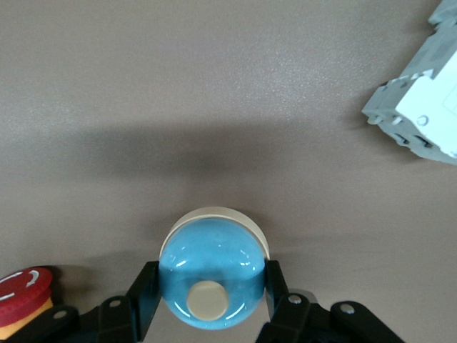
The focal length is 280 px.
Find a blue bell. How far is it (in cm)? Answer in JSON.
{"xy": [212, 276], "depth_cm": 12.8}
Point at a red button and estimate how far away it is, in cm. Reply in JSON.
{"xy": [21, 289], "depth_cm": 15.3}
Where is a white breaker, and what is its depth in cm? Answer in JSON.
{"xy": [420, 107], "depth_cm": 10.8}
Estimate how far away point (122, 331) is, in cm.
8.8
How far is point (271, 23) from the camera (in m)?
0.139
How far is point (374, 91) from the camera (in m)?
0.142
